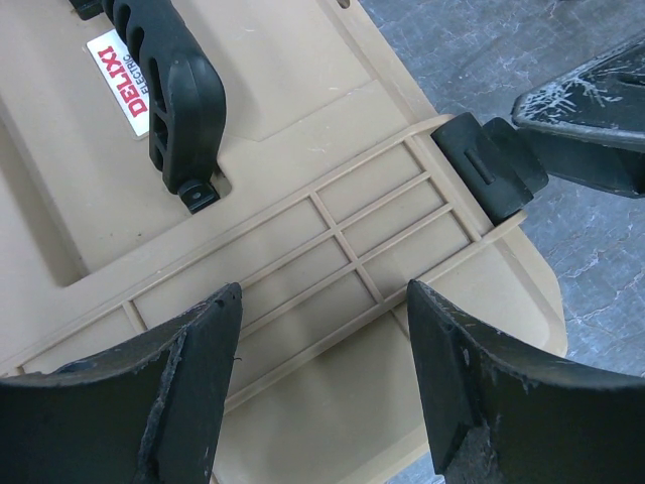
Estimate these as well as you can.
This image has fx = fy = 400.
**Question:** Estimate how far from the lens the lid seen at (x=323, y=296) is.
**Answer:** 15.3cm

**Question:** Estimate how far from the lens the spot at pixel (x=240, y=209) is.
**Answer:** 15.9cm

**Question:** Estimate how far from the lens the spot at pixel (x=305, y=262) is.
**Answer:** 15.5cm

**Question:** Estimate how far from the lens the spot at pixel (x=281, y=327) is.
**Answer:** 15.1cm

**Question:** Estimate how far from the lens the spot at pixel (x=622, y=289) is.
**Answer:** 37.8cm

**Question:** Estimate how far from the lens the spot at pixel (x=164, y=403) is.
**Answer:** 8.0cm

